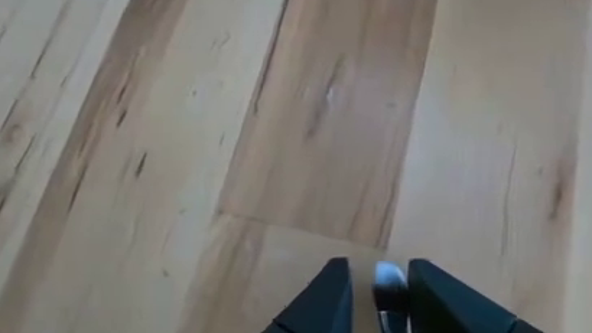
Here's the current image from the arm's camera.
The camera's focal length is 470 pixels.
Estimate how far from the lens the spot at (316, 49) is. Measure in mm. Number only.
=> 110
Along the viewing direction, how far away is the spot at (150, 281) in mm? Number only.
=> 94
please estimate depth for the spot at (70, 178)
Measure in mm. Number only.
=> 106
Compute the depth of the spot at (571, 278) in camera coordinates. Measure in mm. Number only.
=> 89
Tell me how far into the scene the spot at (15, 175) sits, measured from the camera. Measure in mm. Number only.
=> 107
